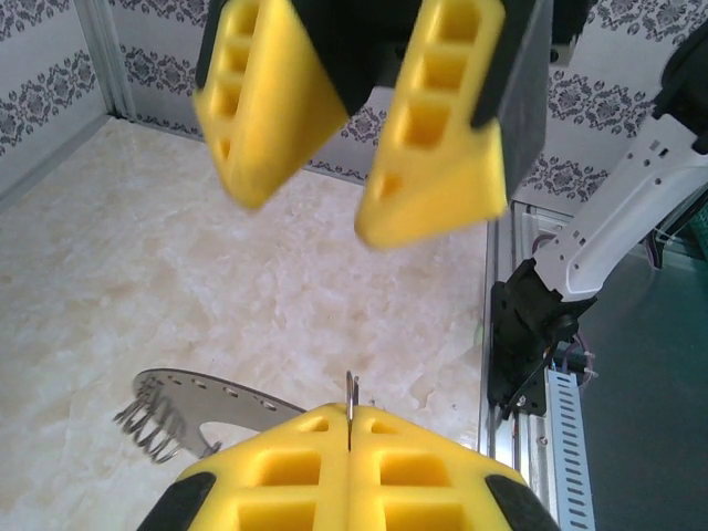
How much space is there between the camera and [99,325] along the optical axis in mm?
528

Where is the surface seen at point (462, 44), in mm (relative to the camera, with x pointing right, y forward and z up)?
(25, 94, 49)

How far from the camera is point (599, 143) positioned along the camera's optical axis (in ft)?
2.254

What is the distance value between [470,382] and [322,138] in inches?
18.44

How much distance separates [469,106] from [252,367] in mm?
479

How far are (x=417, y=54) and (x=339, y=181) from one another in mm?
678

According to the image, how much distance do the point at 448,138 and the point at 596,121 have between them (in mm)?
706

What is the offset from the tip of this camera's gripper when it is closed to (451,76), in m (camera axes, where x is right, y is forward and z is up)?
(0.023, 0.003, 0.077)

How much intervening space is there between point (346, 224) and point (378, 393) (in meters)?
0.289

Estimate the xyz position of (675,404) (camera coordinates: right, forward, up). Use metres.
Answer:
(0.436, 0.570, -0.179)

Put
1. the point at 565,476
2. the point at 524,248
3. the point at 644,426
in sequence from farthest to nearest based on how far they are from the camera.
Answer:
the point at 524,248, the point at 644,426, the point at 565,476

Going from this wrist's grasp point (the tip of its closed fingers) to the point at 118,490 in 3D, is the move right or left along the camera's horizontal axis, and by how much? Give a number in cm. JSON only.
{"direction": "left", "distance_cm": 22.3}

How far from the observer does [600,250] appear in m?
0.416

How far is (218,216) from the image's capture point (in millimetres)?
674

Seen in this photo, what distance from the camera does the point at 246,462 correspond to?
0.223ft

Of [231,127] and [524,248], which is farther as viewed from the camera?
[524,248]

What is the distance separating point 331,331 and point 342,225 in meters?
0.200

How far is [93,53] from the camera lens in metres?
0.756

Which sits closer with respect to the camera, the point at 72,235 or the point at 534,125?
the point at 534,125

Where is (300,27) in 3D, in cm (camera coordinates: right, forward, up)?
(-1.4, 13.1, 7.3)

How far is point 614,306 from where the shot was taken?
2.183ft

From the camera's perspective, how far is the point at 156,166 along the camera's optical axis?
0.729m

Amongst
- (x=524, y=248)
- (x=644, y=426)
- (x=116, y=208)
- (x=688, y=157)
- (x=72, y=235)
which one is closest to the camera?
(x=688, y=157)

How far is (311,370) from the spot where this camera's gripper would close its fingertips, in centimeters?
44.8

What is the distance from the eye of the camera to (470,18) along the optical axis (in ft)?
0.311

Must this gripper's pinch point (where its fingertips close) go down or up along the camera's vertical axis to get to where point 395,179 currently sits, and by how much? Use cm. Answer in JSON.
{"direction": "up", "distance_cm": 5.5}

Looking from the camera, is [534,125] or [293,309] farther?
[293,309]
